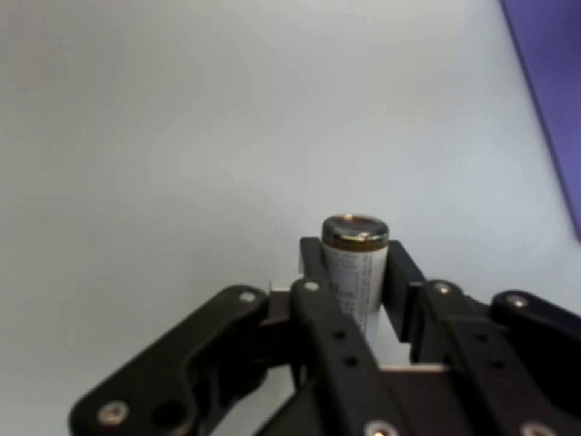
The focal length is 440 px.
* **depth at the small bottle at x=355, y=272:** 6.2 in.
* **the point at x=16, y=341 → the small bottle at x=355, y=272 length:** 6.0 in.
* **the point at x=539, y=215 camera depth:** 7.7 in.
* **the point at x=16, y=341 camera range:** 7.5 in.
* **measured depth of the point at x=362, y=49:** 6.9 in.
